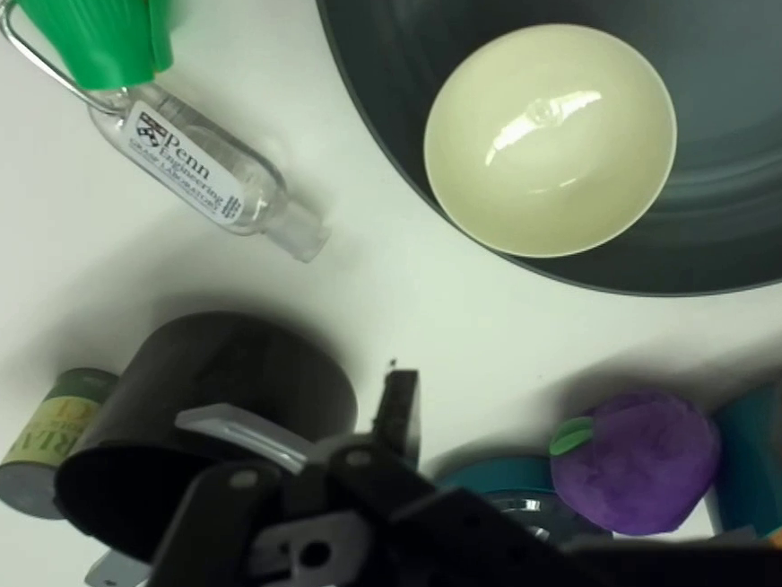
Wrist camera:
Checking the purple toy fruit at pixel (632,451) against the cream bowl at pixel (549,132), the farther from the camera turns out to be the purple toy fruit.
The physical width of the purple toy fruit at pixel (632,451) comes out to 7.4 centimetres.
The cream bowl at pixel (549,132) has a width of 8.2 centimetres.
